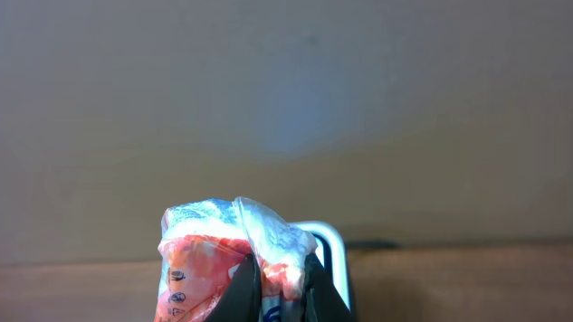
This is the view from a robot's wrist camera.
Depth of point (564, 158) from the viewer (millimetres)? Format: JSON Answer: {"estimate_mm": 195}
Estimate the real-world distance between point (339, 44) and point (564, 158). I need it in millimetres. Format: JSON Answer: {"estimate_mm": 168}
Is point (397, 61) in front of point (30, 37), as seen from the camera? Format: JSON Answer: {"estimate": true}
point (339, 44) or point (224, 156) nearer to camera
Format: JSON Answer: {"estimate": "point (339, 44)"}
Please give distance of point (30, 37) from point (224, 156). I need it in millimetres. Format: JSON Answer: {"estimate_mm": 167}
